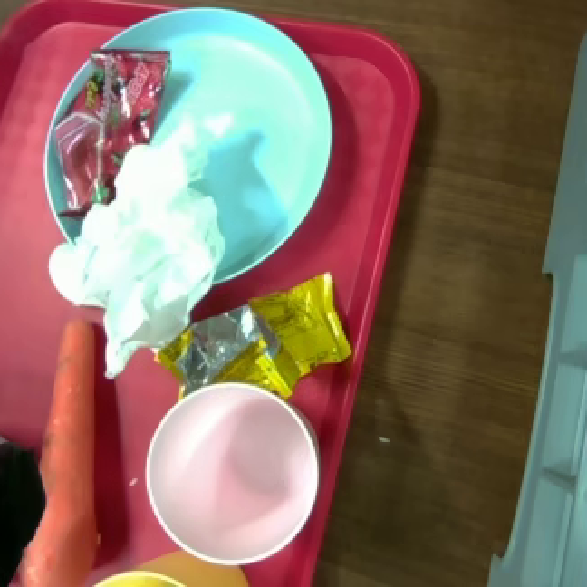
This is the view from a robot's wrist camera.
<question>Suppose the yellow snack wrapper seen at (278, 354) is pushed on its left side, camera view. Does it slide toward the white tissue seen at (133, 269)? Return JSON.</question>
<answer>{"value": "no"}</answer>
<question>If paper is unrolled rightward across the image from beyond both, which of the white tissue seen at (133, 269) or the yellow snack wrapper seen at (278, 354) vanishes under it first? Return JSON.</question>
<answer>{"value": "the white tissue"}</answer>
